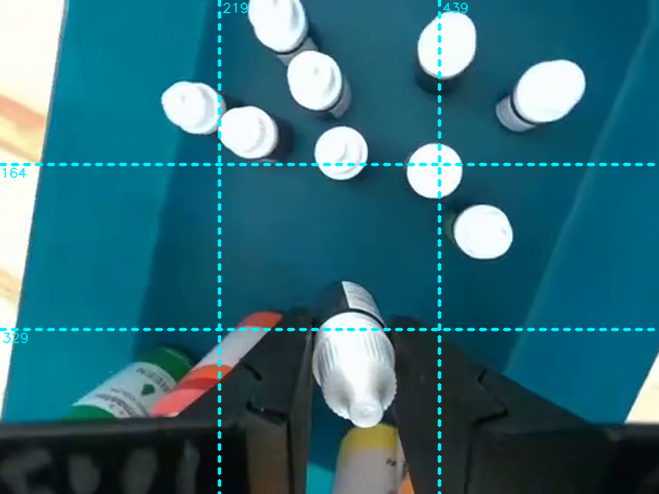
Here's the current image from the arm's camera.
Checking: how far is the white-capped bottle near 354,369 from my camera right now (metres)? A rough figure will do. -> ~0.08 metres
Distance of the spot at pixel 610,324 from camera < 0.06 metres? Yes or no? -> no
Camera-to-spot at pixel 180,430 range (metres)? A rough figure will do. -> ~0.03 metres
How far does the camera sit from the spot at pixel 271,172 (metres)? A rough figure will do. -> ~0.19 metres
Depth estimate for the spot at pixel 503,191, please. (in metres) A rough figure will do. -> ~0.18 metres
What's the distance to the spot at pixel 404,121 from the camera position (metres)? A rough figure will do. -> ~0.18 metres
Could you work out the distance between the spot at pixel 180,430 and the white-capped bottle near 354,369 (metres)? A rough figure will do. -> ~0.05 metres
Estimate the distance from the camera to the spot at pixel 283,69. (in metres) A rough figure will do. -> ~0.18 metres
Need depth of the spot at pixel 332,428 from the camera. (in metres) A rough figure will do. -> ~0.20 metres
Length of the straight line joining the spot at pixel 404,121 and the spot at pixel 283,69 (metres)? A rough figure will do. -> ~0.05 metres
